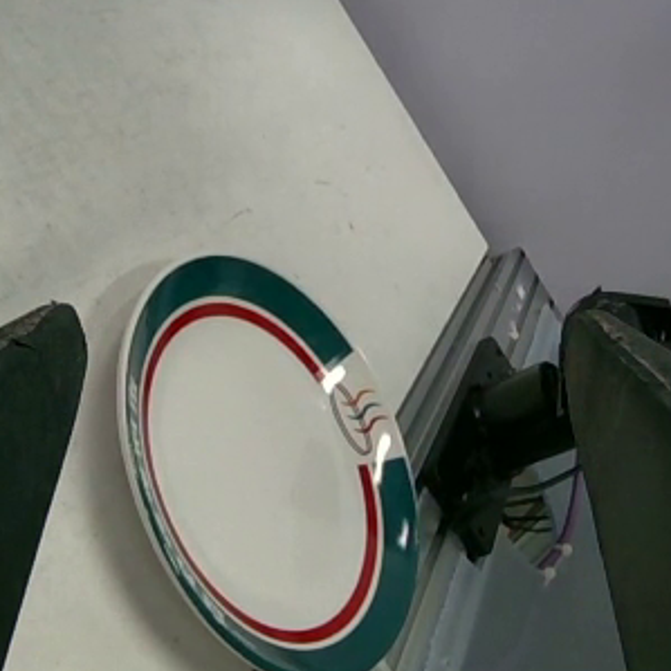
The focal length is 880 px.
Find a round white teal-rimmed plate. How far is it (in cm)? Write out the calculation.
Position in the image: (265, 456)
Edge pixels: (168, 270), (367, 669)
Size in the image = sqrt((367 - 168)^2 + (669 - 270)^2) = 446 px
Physical size: about 19.3 cm
Distance = focal length * physical size / size in the image = 880 * 19.3 / 446 = 38.1 cm
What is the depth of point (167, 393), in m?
0.379
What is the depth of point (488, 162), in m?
0.855
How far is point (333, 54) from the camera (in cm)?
73.1
